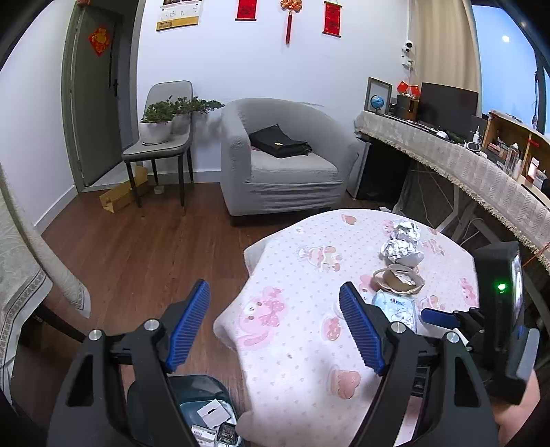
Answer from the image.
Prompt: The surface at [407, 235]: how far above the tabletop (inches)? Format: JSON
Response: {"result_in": 1.1}

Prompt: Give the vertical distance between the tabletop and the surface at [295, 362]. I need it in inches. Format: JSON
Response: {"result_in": 0.0}

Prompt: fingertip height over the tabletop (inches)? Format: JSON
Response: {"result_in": 3.6}

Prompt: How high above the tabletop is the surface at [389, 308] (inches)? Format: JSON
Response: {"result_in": 0.9}

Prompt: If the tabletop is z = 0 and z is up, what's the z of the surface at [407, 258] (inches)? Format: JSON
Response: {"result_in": 1.3}

